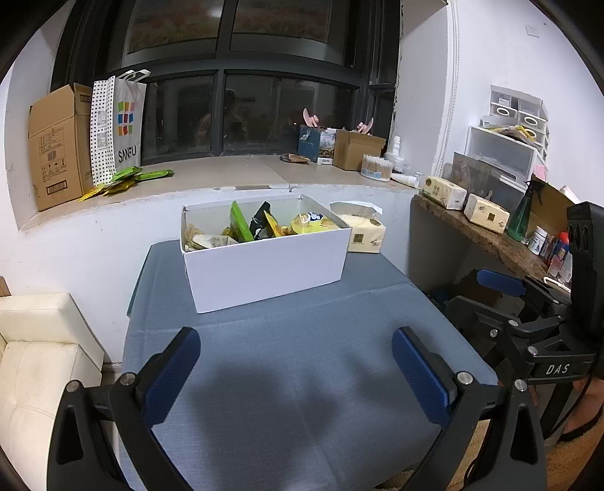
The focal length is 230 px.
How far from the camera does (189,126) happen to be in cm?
84.7

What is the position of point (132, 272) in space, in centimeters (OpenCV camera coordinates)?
(-47.8, 3.1, 54.7)

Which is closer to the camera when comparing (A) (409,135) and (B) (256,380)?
(B) (256,380)

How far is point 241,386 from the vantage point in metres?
0.265

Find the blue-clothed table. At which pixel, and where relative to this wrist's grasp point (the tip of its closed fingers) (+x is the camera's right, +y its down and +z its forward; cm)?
(302, 378), offset (0.6, 12.3, 15.6)

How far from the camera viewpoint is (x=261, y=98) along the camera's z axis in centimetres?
88.0

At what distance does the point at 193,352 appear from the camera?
0.315ft

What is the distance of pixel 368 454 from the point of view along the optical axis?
0.194m

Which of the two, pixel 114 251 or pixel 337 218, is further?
pixel 114 251

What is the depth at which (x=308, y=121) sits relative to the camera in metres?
0.929

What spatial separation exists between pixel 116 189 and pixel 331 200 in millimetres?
638

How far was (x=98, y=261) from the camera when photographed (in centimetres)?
48.5

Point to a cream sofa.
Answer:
[34,359]

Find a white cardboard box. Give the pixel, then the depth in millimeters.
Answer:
(264, 264), 364 millimeters

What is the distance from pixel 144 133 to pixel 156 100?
16.8 centimetres

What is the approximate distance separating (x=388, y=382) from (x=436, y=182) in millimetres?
673

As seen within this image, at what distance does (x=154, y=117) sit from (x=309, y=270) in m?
1.013

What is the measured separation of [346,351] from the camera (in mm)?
329

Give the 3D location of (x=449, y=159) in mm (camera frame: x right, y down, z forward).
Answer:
(585, -393, 694)

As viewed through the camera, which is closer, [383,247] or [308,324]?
[308,324]
